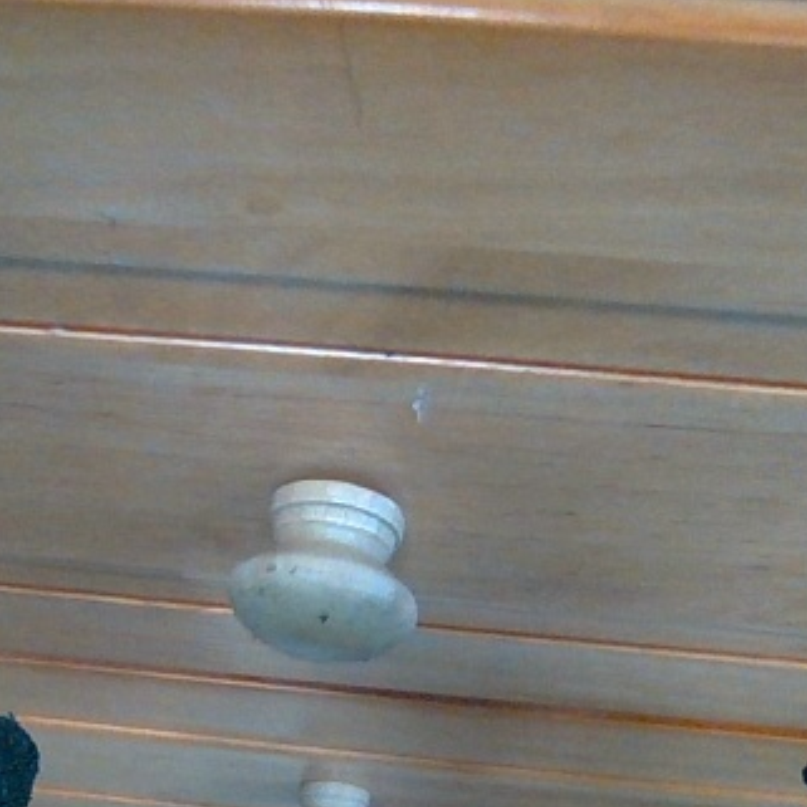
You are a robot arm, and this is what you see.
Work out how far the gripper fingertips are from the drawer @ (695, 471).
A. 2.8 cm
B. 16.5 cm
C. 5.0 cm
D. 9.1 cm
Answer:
C
